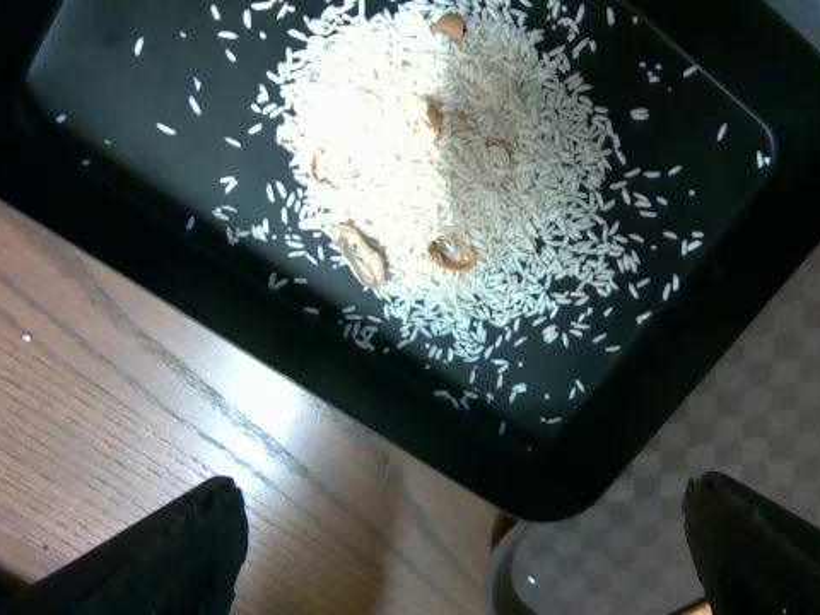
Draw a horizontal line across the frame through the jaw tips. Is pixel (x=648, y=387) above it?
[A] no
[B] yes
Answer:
B
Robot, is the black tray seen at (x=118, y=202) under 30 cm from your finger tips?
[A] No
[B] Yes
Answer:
B
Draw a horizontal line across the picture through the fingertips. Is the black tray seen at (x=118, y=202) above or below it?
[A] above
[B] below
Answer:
A
